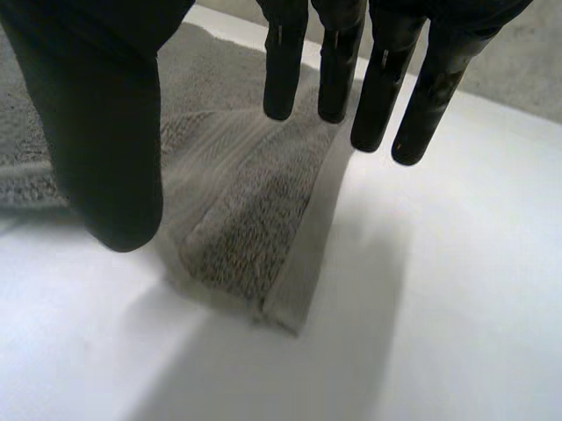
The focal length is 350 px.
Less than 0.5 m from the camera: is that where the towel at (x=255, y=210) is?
Yes.

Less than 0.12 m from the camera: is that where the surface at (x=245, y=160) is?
No.

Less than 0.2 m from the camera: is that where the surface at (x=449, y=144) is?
No.

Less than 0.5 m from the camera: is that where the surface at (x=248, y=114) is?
Yes.

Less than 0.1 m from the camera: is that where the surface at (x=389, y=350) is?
No.

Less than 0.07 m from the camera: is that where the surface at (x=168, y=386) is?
No.

